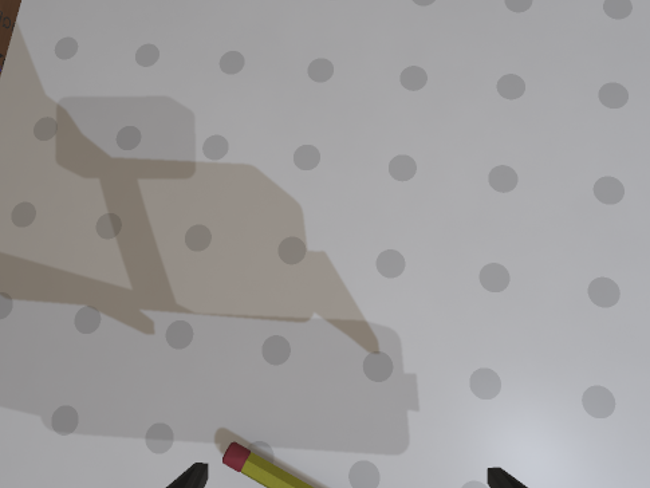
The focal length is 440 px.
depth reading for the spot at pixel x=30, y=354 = 220 millimeters
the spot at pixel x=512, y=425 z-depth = 197 millimeters
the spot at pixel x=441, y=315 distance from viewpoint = 208 millimeters
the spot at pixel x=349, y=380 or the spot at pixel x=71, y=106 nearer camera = the spot at pixel x=349, y=380
